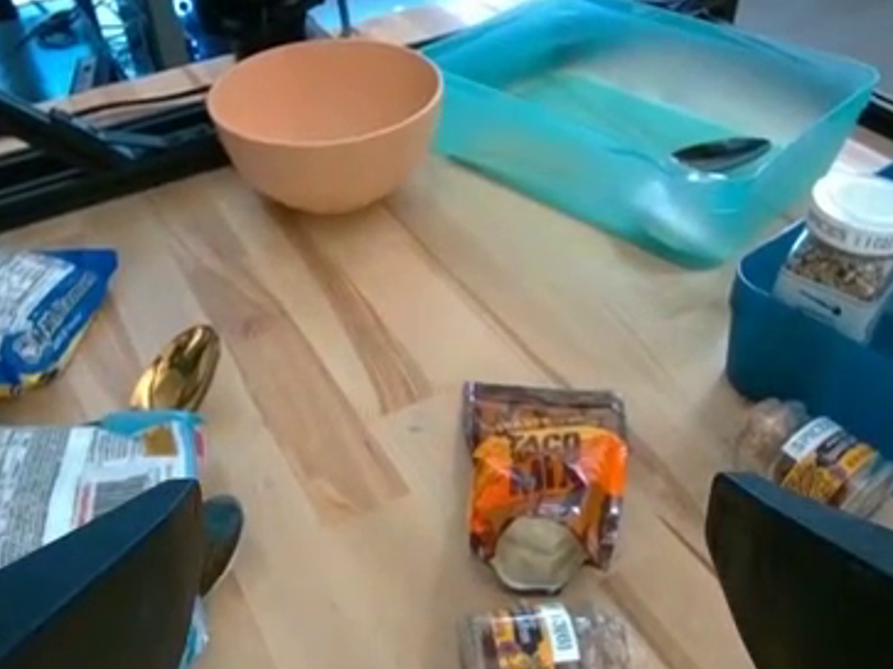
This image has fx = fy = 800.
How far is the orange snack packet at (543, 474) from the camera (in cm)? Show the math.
True span ≈ 6.4 cm
Edge pixels: (473, 471), (623, 478)
Apparent span = √((623 − 473)² + (478 − 471)²) = 150 px
Depth = focal length × true span ÷ apparent span = 800 × 6.4 ÷ 150 = 34.1 cm
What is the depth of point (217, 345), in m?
0.409
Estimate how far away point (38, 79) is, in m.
2.356
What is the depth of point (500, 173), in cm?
55.0
